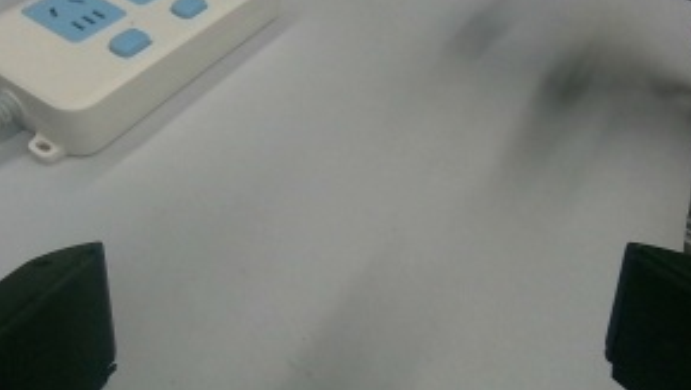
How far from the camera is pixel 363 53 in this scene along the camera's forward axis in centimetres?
32.1

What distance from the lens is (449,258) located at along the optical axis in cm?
24.0

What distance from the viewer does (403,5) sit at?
36.6 cm

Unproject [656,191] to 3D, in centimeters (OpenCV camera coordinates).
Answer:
(17.8, -0.2, 30.8)

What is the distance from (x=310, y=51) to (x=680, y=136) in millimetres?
244

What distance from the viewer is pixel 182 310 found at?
19.2 cm

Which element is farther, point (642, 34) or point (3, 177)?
point (642, 34)

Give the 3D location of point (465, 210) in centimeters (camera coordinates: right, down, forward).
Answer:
(5.9, 0.8, 26.1)

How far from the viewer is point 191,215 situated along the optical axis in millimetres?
219

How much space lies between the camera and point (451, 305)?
8.82 inches

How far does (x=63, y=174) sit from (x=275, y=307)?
0.109 metres

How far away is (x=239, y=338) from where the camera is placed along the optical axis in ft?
0.625

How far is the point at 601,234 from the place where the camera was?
0.900 ft

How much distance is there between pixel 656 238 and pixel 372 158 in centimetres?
15.7

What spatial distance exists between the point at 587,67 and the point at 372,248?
9.34 inches

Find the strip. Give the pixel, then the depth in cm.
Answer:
(122, 41), 22.9 cm

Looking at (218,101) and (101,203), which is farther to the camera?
(218,101)

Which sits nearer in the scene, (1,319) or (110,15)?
(1,319)
